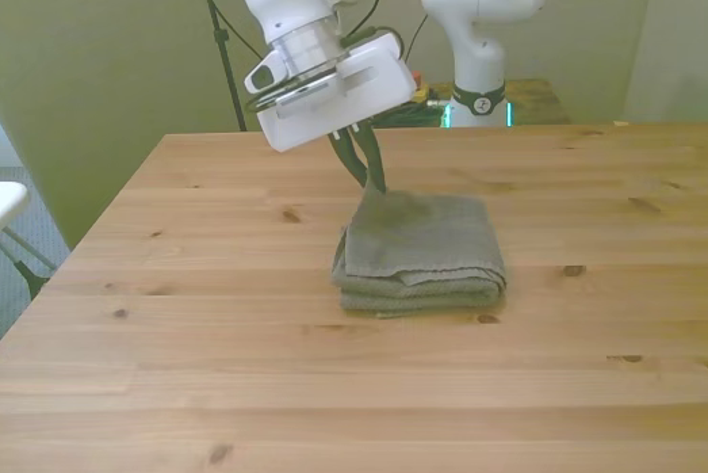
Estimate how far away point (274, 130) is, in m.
0.668
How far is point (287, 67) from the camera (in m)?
0.612
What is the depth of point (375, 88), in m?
0.624
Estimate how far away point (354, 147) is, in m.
0.675
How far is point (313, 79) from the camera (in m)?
0.621
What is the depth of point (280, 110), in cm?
66.0
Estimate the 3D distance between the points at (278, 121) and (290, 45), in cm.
10.6
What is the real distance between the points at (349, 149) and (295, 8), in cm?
17.8
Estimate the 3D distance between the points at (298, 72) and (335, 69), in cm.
4.3
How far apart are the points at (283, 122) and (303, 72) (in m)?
0.084
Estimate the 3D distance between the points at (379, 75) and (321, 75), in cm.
6.8
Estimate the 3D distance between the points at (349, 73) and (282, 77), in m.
0.079
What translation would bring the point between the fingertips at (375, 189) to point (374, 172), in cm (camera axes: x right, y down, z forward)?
-0.1, -2.1, -2.0
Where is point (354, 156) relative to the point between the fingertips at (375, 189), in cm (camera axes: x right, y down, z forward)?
-2.6, -4.1, -2.2
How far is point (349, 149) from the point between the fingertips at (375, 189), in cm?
6.3
